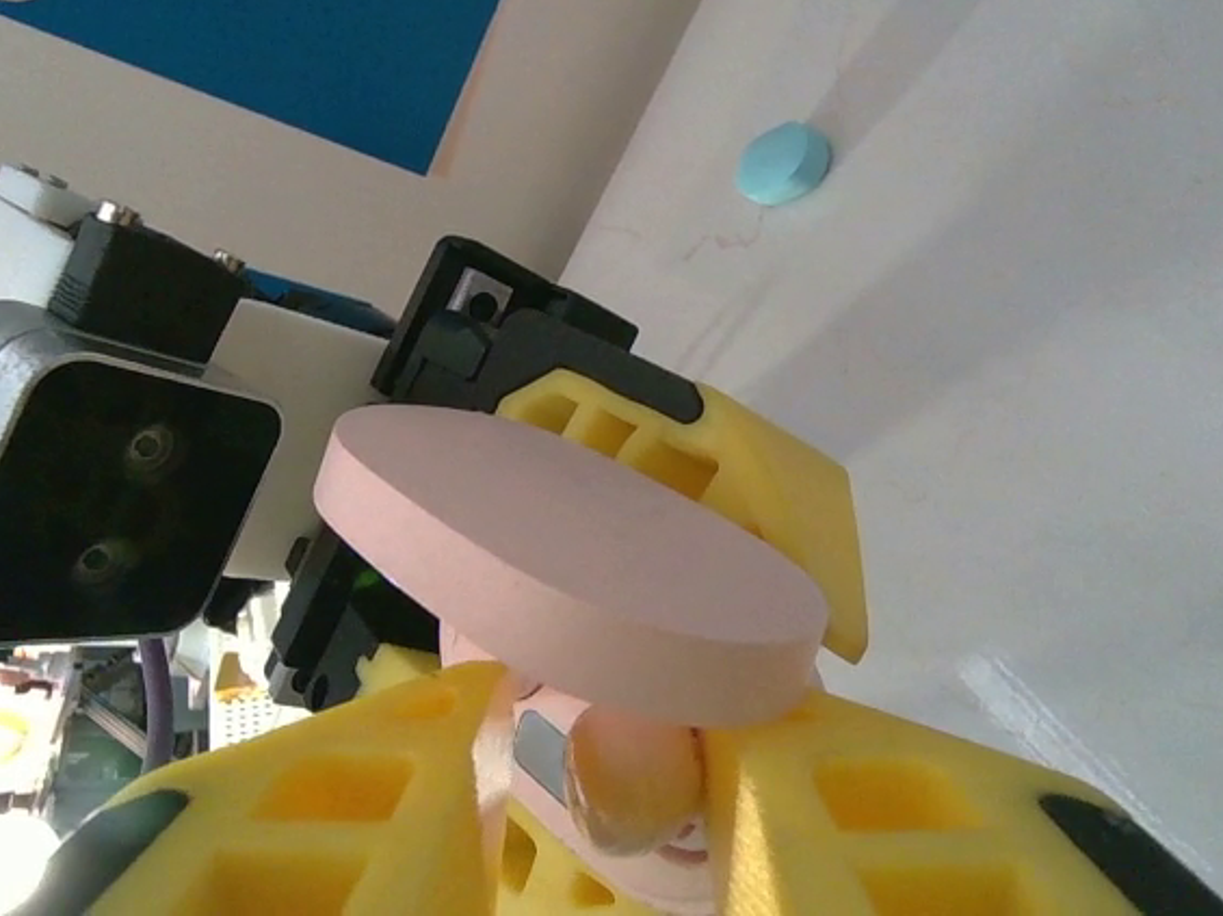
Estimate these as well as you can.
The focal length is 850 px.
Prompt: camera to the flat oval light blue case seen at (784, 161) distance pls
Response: 49.6 cm

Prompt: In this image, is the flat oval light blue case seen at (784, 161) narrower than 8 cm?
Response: yes

